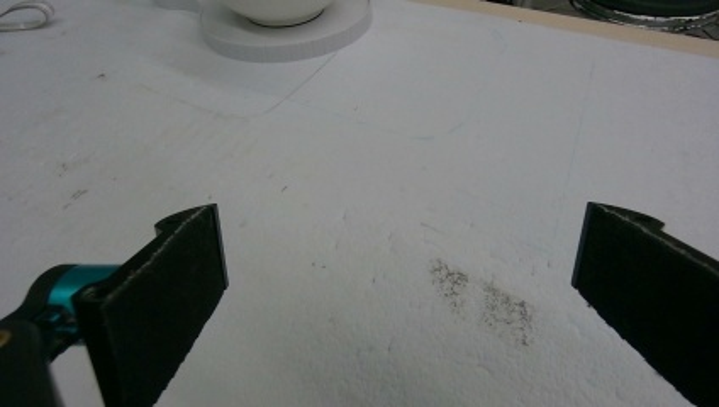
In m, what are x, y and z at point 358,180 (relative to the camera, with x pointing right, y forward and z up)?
(0.000, 0.221, 0.013)

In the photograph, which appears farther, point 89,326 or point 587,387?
point 587,387

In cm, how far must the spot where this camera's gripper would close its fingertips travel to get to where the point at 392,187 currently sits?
10.6

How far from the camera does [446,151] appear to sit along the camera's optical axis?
234 millimetres

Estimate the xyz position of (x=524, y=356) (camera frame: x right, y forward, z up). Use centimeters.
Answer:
(6.9, 15.3, -6.4)

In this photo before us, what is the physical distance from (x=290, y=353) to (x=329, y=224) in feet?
0.228

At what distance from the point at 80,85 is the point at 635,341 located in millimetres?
387

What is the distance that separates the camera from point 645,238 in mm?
74

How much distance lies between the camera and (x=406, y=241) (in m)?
0.192

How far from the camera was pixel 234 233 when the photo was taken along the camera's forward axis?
200mm

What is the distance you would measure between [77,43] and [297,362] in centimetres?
38.4

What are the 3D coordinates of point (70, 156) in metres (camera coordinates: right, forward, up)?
(-0.193, 0.245, 0.031)

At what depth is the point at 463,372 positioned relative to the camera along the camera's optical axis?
0.150 metres

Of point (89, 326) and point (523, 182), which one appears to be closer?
point (89, 326)

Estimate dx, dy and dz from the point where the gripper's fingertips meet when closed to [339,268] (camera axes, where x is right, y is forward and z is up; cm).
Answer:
(-1.8, 7.1, -2.6)

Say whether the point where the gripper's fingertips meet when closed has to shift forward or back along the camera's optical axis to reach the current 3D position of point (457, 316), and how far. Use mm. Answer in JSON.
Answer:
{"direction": "forward", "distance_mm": 53}

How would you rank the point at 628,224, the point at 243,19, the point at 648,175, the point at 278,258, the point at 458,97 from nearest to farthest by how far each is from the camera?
the point at 628,224 < the point at 278,258 < the point at 648,175 < the point at 458,97 < the point at 243,19

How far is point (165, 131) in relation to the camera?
0.258 meters

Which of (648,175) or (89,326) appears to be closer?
(89,326)

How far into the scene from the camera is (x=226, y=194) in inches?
8.58

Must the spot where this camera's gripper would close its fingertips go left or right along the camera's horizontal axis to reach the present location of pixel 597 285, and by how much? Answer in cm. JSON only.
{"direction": "right", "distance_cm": 4.8}

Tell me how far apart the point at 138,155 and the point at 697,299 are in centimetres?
27.8

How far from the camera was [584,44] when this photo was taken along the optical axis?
31.3 centimetres

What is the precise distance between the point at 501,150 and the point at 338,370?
0.164 metres

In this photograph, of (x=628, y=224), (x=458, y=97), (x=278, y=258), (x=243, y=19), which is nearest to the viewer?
(x=628, y=224)

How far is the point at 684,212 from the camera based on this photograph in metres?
0.197

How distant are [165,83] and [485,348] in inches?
11.82
